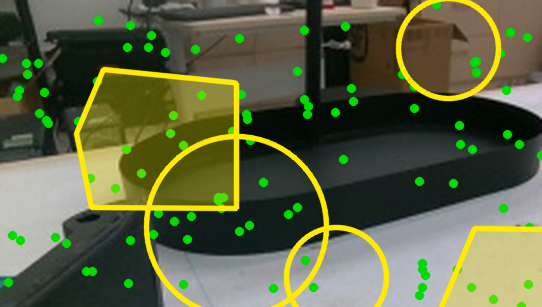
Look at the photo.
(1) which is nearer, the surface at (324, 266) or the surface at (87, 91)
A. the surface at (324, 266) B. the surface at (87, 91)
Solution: A. the surface at (324, 266)
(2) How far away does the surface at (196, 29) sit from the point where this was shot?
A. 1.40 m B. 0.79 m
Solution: A. 1.40 m
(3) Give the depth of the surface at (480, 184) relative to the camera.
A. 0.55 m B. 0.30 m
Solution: B. 0.30 m
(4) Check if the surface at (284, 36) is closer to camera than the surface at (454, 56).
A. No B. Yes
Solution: B. Yes
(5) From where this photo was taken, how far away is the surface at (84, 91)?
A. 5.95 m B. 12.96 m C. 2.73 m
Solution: C. 2.73 m
